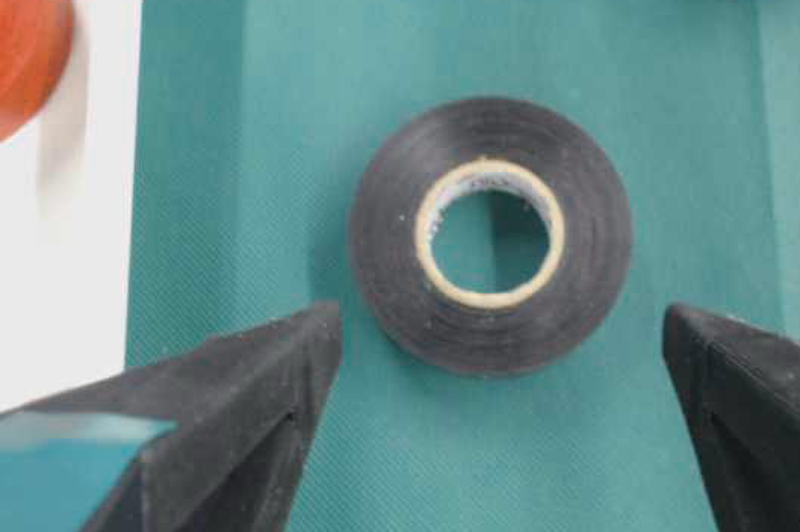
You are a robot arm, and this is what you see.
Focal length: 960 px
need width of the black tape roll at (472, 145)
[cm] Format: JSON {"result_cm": 6.9}
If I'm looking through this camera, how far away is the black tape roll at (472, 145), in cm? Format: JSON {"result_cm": 24.0}
